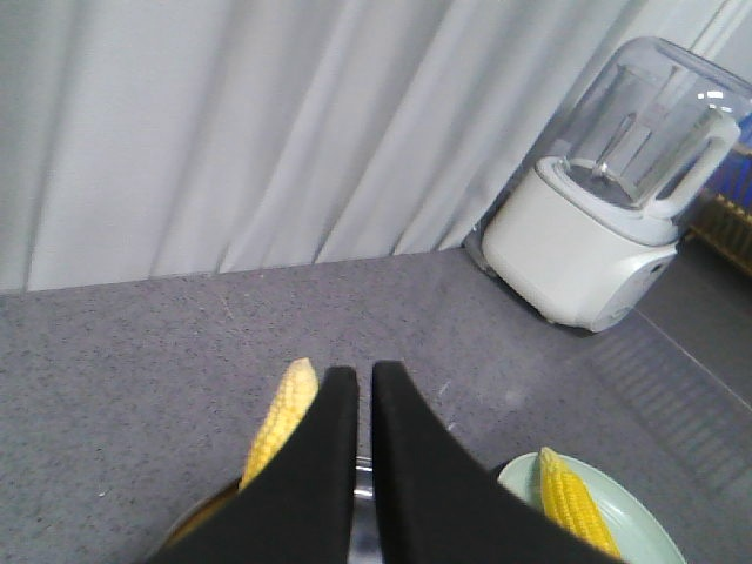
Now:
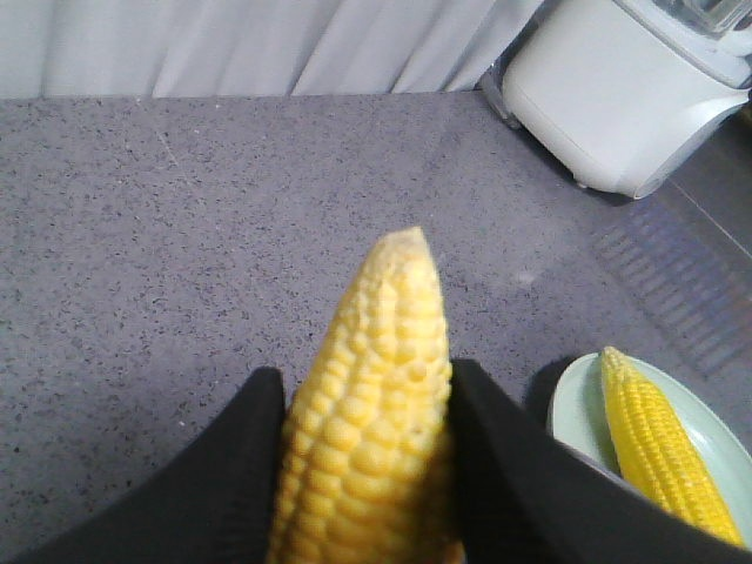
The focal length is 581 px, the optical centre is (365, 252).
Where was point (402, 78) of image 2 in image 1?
[400, 243]
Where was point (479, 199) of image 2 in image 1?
[458, 334]
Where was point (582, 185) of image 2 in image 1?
[549, 320]
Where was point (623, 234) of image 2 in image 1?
[586, 361]
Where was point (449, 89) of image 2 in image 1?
[439, 249]
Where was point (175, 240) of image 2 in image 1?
[230, 370]
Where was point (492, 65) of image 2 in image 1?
[474, 228]
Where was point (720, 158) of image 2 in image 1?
[698, 290]
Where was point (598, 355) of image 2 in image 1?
[538, 454]
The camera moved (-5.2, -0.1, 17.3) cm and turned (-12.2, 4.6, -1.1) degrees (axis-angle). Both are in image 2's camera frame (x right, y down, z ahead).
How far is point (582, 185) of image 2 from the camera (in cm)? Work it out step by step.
Same point in image 1: (549, 320)
Lens distortion: small
Without the rotation = (549, 320) rotated by (12.2, -4.6, 1.1) degrees = (498, 199)
Shift in x = 498 - 582 = -84 px
Pixels from centre = 498 - 365 = 133 px
Depth = (focal length * move right - pixels from centre * move ahead) / shift = (581 * (-5.2) - 133 * 17.3) / (-84) = (-3021.2 - 2300.9) / (-84) = -5322.1 / (-84) = 63.4 cm
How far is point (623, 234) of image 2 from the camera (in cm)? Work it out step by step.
Same point in image 1: (586, 361)
Lens distortion: small
Without the rotation = (586, 361) rotated by (12.2, -4.6, 1.1) degrees = (530, 238)
Shift in x = 530 - 623 = -93 px
Pixels from centre = 530 - 365 = 165 px
Depth = (focal length * move right - pixels from centre * move ahead) / shift = (581 * (-5.2) - 165 * 17.3) / (-93) = (-3021.2 - 2854.5) / (-93) = -5875.7 / (-93) = 63.2 cm
